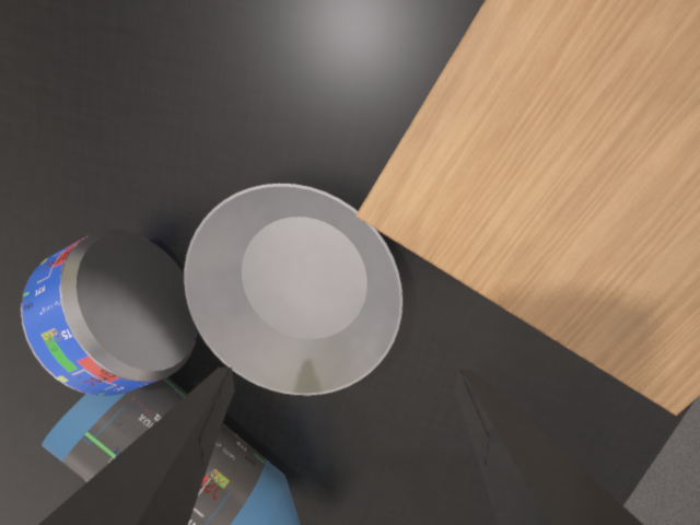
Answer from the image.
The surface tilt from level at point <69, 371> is 16°.
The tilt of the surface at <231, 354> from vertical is 35°.
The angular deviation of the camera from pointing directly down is 20°.
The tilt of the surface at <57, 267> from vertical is 39°.
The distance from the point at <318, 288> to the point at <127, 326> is 0.101 m.
